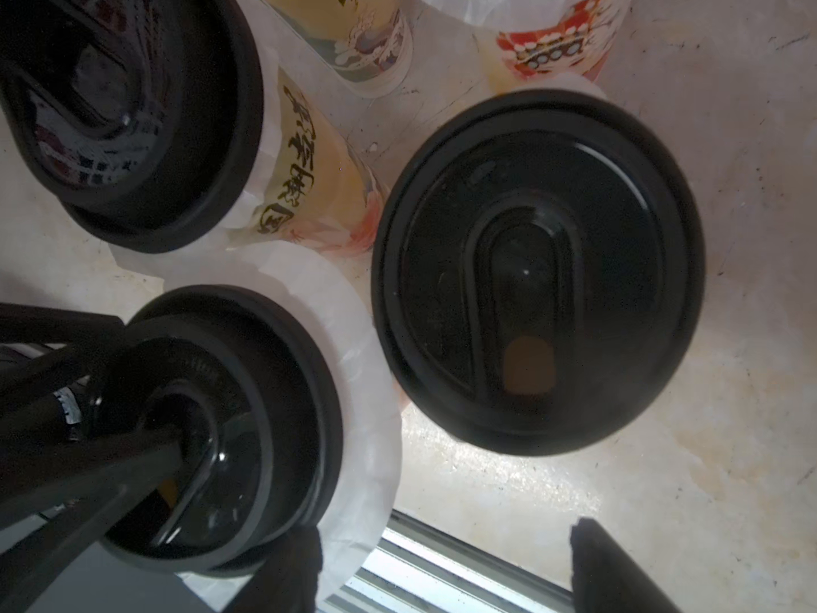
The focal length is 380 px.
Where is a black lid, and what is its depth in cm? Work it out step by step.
Location: (538, 251)
Endpoints: (379, 230), (697, 314)
Size in pixels = sqrt((697 - 379)^2 + (314 - 230)^2) = 329 px
True size: about 8.2 cm
Depth = focal length * true size / size in pixels = 380 * 8.2 / 329 = 9.5 cm
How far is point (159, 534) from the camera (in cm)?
11.8
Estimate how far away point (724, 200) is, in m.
0.25
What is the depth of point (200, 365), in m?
0.11
